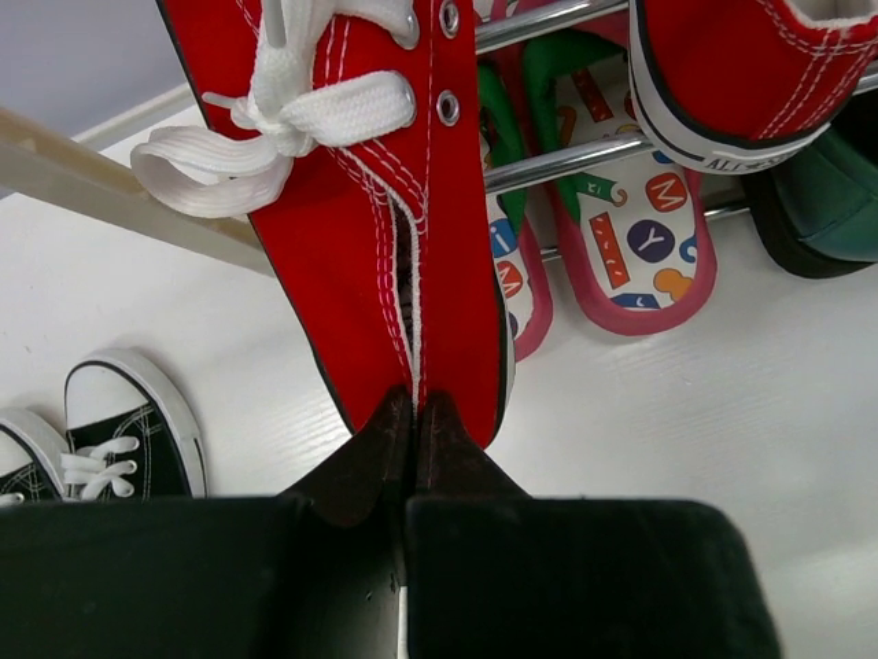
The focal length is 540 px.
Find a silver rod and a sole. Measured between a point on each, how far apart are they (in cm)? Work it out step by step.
Silver rod: pixel (501, 33), depth: about 20.2 cm
Sole: pixel (803, 261), depth: about 30.7 cm
Gap in the image plane: about 19.9 cm
Depth gap = 30.7 - 20.2 = 10.5 cm
Distance = sqrt(gap in the image plane^2 + depth gap^2) = sqrt(19.9^2 + 10.5^2) = 22.5 cm
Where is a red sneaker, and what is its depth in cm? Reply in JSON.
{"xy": [738, 81], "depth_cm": 13.9}
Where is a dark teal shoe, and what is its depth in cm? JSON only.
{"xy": [815, 202], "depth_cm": 27.0}
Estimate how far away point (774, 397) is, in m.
0.352
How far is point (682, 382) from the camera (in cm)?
36.3
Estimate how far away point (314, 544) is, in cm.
4.2
